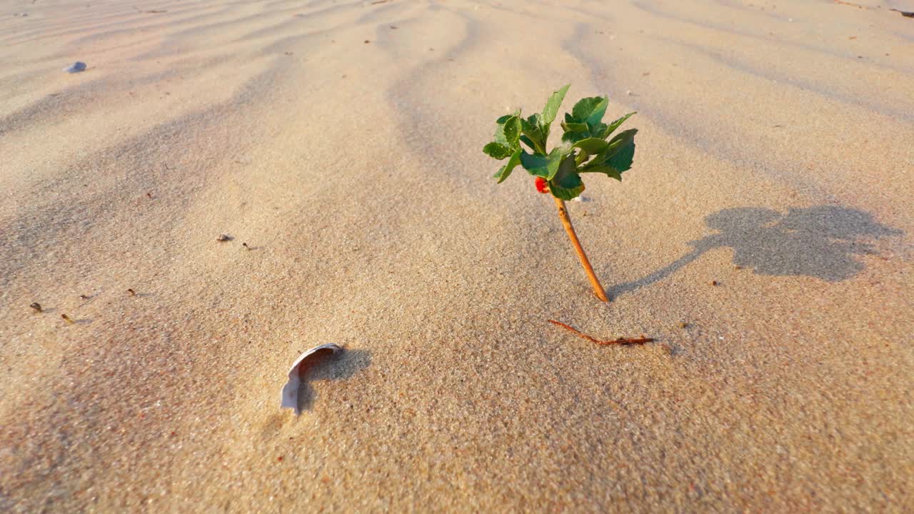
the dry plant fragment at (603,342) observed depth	26.6 cm
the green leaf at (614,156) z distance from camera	24.0 cm
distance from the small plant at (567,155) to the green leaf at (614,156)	2.1 cm
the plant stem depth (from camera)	27.4 cm
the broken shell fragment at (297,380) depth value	24.5 cm
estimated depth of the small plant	23.4 cm
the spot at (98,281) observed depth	31.5 cm
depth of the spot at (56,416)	23.7 cm
